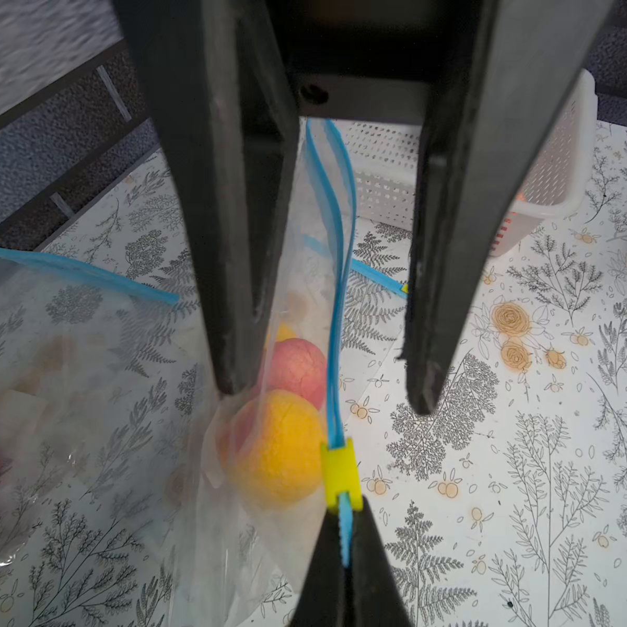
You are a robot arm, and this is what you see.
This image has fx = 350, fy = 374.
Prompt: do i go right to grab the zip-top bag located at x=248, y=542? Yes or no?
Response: no

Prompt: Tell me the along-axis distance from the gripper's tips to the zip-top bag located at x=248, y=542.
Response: roughly 11.0 centimeters

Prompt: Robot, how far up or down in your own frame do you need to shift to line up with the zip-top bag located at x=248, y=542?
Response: down: 19.3 centimeters

